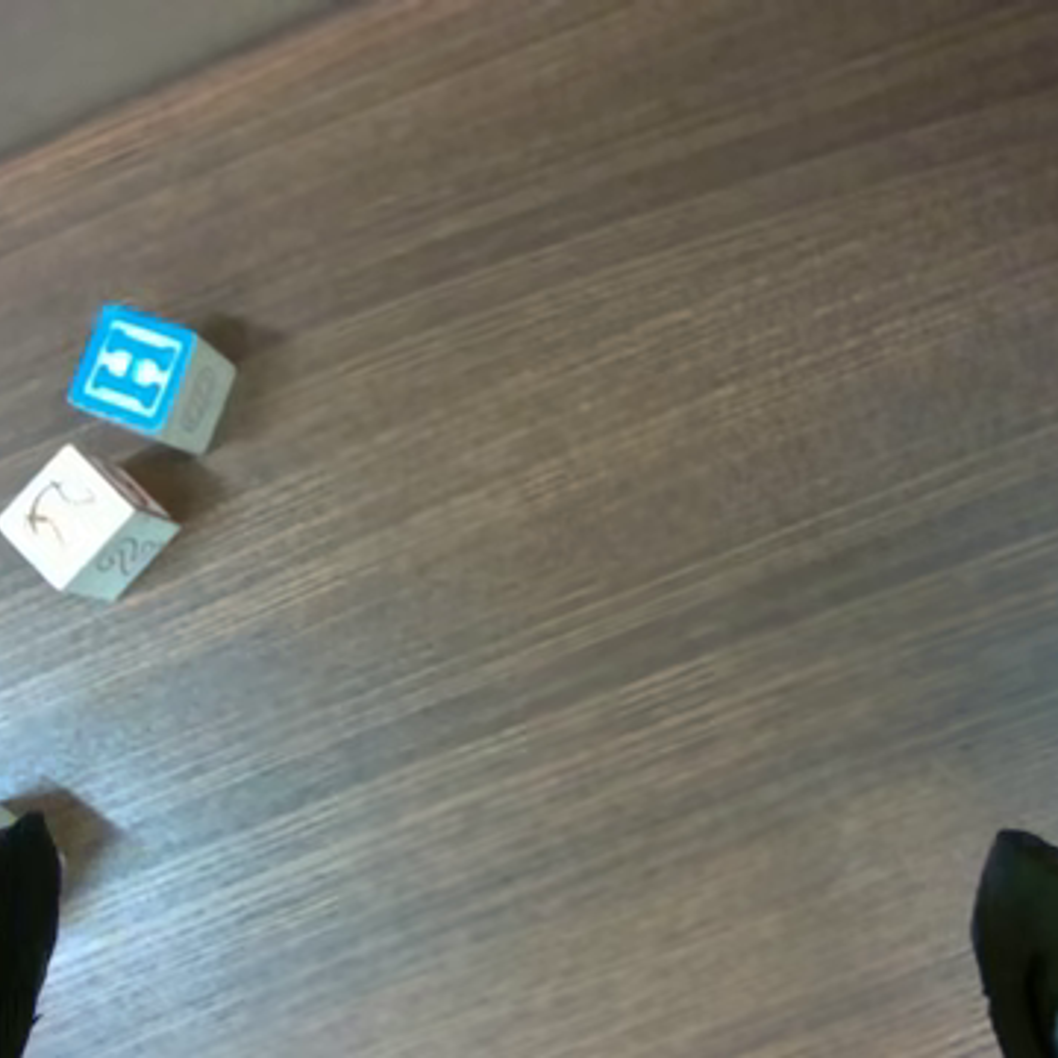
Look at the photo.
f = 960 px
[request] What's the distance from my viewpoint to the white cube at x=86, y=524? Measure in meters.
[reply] Close to 0.26 m.
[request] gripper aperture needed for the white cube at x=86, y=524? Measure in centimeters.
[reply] That'd be about 4 cm.
